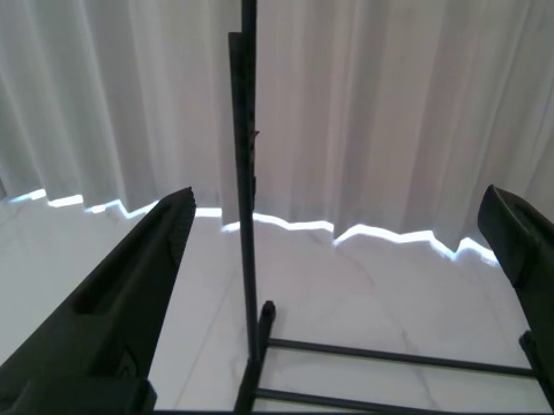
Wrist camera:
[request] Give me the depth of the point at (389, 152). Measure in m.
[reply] 1.238 meters.
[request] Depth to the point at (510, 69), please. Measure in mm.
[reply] 1023 millimeters.
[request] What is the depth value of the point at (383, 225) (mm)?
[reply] 1377 millimeters.
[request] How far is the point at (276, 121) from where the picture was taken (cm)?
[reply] 126.2 centimeters.
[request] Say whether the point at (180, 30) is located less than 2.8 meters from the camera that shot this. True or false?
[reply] True.
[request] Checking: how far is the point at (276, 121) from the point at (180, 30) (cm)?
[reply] 39.5 centimeters.
